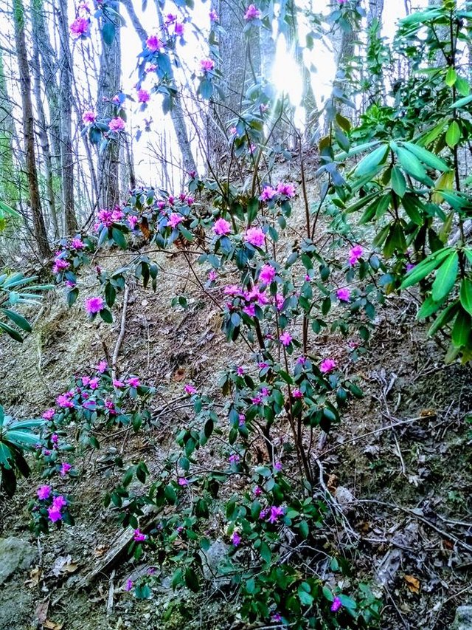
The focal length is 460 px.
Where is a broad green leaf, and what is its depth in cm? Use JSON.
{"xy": [445, 278], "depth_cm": 94.3}
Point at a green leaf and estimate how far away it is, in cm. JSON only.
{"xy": [424, 268], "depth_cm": 99.2}
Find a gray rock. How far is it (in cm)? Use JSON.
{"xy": [214, 561], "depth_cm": 157.6}
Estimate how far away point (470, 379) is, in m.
1.59
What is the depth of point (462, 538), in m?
1.35
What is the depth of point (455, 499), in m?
1.41
